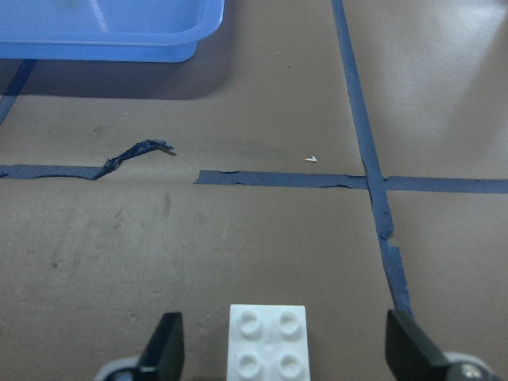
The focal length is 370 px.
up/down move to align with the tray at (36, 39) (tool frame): Up 15 cm.
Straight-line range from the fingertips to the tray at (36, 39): 23 cm.
